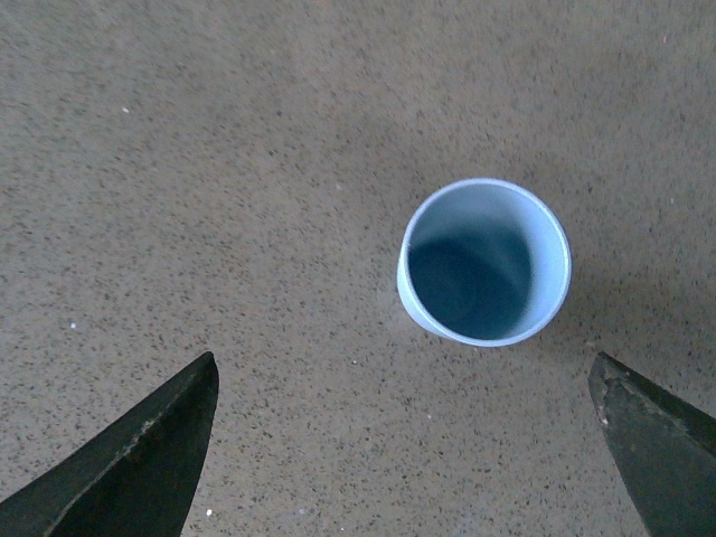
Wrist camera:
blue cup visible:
yes
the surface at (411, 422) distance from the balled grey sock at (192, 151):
can't see any balled grey sock
